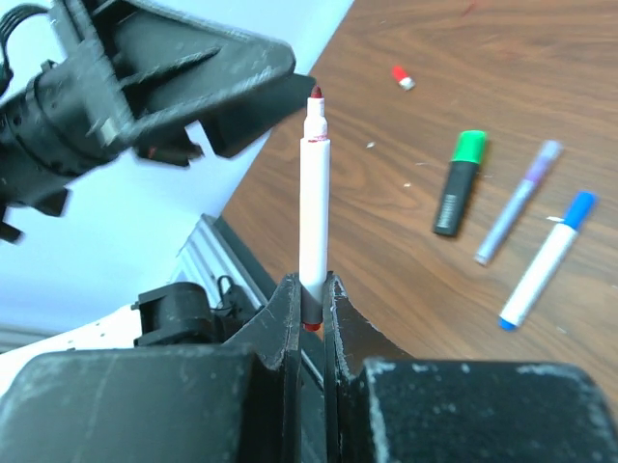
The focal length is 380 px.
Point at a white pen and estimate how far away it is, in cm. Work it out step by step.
Pixel: (314, 144)
Edge pixels: (312, 330), (316, 87)
Size in the image = sqrt((316 - 312)^2 + (330 - 87)^2) = 243 px
Real size ≈ 7.9 cm
Depth = focal length * real size / size in the image = 380 * 7.9 / 243 = 12.4 cm
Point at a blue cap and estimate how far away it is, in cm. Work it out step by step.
Pixel: (582, 204)
Edge pixels: (569, 225), (590, 193)
Size in the image = sqrt((590 - 569)^2 + (225 - 193)^2) = 38 px
Real size ≈ 2.9 cm
Depth = focal length * real size / size in the image = 380 * 2.9 / 38 = 29.0 cm
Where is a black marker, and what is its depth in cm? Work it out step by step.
Pixel: (470, 145)
Edge pixels: (443, 234), (475, 130)
Size in the image = sqrt((475 - 443)^2 + (234 - 130)^2) = 109 px
Real size ≈ 10.5 cm
Depth = focal length * real size / size in the image = 380 * 10.5 / 109 = 36.6 cm
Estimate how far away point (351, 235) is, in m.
0.445
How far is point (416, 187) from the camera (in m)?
0.406
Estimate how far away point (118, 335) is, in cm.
36.9
